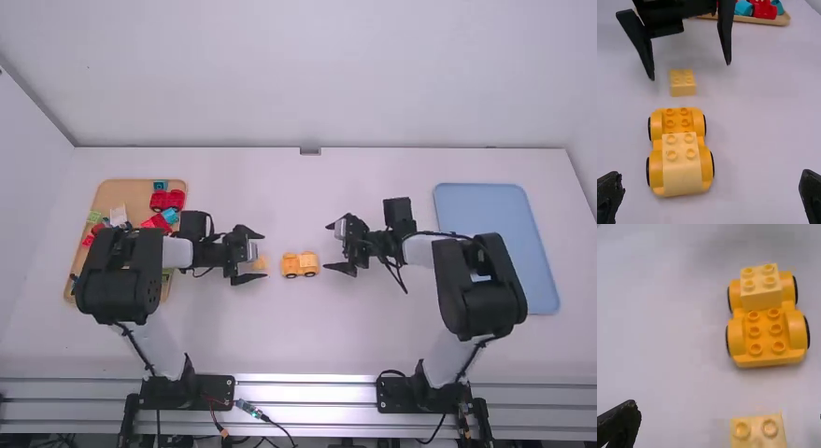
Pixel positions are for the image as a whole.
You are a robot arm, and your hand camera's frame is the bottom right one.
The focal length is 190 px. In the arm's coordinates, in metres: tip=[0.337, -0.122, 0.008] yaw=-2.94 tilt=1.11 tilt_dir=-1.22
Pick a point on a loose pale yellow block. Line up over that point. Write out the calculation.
Loose pale yellow block: at (756, 438)
Going straight down, the gripper lands at: (741, 422)
Gap right in the image: about 0.008 m
Gap up in the image: about -0.009 m
Image right, in the arm's axes = (cos(yaw), sin(yaw)) = (cos(-2.94), sin(-2.94)) = (-0.980, -0.200)
Image up, in the arm's axes = (-sin(yaw), cos(yaw)) = (0.200, -0.980)
Move = gap right * image right + gap up * image up = 0.008 * (-0.980, -0.200) + (-0.009) * (0.200, -0.980) = (-0.010, 0.007) m
New position = tip + move = (0.337, -0.122) + (-0.010, 0.007) = (0.327, -0.115) m
Distance to move = sqrt((-0.010)^2 + 0.007^2) = 0.012 m
Lined up before moving (within 0.02 m)? 0.012 < 0.02, so yes
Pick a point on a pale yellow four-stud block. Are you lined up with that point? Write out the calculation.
Pale yellow four-stud block: at (762, 296)
Going straight down, the gripper lands at: (741, 422)
Gap right in the image: about 0.024 m
Gap up in the image: about 0.088 m
Image right, in the arm's axes = (cos(yaw), sin(yaw)) = (cos(-2.94), sin(-2.94)) = (-0.980, -0.200)
Image up, in the arm's axes = (-sin(yaw), cos(yaw)) = (0.200, -0.980)
Move = gap right * image right + gap up * image up = 0.024 * (-0.980, -0.200) + 0.088 * (0.200, -0.980) = (-0.006, -0.091) m
New position = tip + move = (0.337, -0.122) + (-0.006, -0.091) = (0.331, -0.213) m
Distance to move = sqrt((-0.006)^2 + (-0.091)^2) = 0.091 m
Lined up (within 0.02 m)? 0.091 >= 0.02, so no
